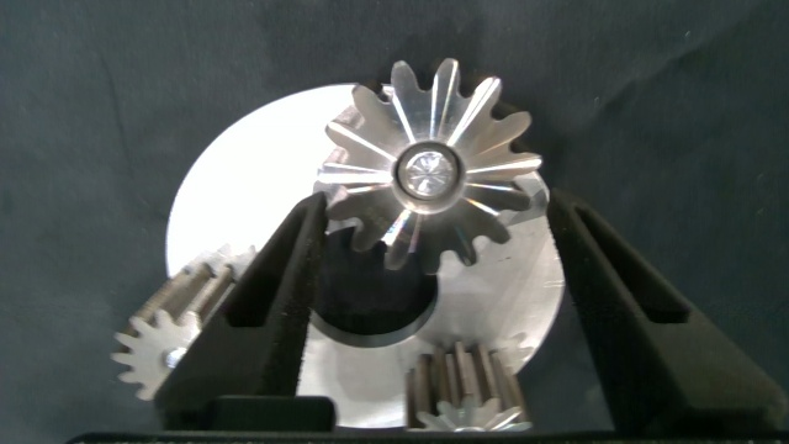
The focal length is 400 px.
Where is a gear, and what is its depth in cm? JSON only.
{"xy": [425, 167], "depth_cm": 10.5}
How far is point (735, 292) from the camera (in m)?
0.148
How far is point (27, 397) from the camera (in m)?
0.172
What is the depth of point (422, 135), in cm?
10.2
